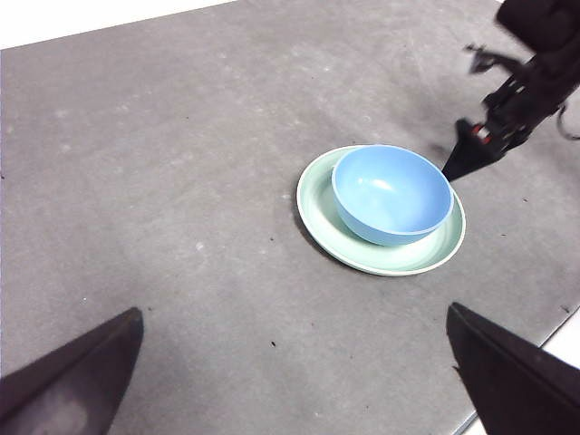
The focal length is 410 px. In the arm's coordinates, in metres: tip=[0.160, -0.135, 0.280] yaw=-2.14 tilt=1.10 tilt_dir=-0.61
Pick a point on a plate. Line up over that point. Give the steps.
Plate: pixel (317, 194)
Going straight down, the gripper lands: below the picture
Error right in the picture: about 0.043 m
Error up in the picture: about 0.303 m
Picture right, in the arm's axes = (cos(yaw), sin(yaw)) = (cos(-2.14), sin(-2.14)) = (-0.539, -0.842)
Picture up, in the arm's axes = (-sin(yaw), cos(yaw)) = (0.842, -0.539)
Move = error right * picture right + error up * picture up = 0.043 * (-0.539, -0.842) + 0.303 * (0.842, -0.539) = (0.232, -0.200) m
New position = tip + move = (0.160, -0.135) + (0.232, -0.200) = (0.392, -0.335) m
Length of the move = sqrt(0.232^2 + (-0.200)^2) = 0.306 m
Lined up already (within 0.02 m)? 0.306 >= 0.02, so no
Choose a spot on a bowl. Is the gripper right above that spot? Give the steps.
Bowl: pixel (391, 194)
Going straight down, the gripper lands: below the picture
Error right in the picture: about 0.138 m
Error up in the picture: about 0.311 m
Picture right, in the arm's axes = (cos(yaw), sin(yaw)) = (cos(-2.14), sin(-2.14)) = (-0.539, -0.842)
Picture up, in the arm's axes = (-sin(yaw), cos(yaw)) = (0.842, -0.539)
Move = error right * picture right + error up * picture up = 0.138 * (-0.539, -0.842) + 0.311 * (0.842, -0.539) = (0.187, -0.284) m
New position = tip + move = (0.160, -0.135) + (0.187, -0.284) = (0.347, -0.419) m
Length of the move = sqrt(0.187^2 + (-0.284)^2) = 0.340 m
Lined up (within 0.02 m)? 0.340 >= 0.02, so no
